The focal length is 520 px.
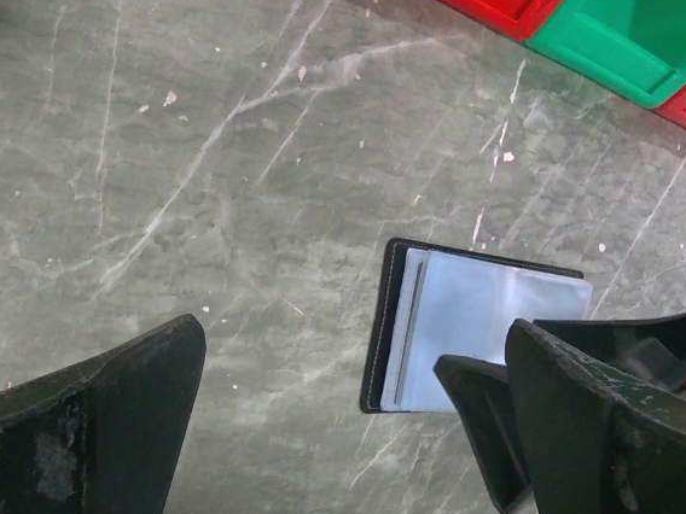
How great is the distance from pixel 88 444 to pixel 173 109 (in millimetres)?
192

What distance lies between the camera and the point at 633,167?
38.4 cm

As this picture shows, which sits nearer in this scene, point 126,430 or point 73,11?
point 126,430

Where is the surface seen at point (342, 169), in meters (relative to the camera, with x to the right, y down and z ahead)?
(0.000, -0.048, 0.288)

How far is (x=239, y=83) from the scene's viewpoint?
26.1 centimetres

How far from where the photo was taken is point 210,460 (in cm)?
27.4

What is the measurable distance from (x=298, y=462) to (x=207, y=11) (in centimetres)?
24.0

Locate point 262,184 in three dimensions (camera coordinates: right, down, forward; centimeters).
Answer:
(-4.1, -3.7, 27.1)

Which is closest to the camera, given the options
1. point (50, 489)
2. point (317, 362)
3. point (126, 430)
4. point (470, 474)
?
point (50, 489)

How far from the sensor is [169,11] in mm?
246

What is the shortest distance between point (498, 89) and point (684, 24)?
135mm

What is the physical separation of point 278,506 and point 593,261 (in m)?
0.274

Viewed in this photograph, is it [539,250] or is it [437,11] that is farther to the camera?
[539,250]

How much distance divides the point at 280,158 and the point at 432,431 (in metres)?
0.195

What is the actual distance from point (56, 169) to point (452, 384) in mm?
207

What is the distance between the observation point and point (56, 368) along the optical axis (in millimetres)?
241

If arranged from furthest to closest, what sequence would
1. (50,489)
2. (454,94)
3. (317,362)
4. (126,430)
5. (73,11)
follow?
1. (454,94)
2. (317,362)
3. (73,11)
4. (126,430)
5. (50,489)

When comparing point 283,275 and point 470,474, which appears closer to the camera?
point 283,275

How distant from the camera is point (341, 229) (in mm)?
291

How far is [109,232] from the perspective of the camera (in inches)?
9.63

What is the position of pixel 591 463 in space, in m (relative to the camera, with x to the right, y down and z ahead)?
(0.044, 0.036, 0.088)

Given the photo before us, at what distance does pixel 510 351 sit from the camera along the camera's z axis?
14.0 cm

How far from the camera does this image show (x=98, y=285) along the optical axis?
0.245m
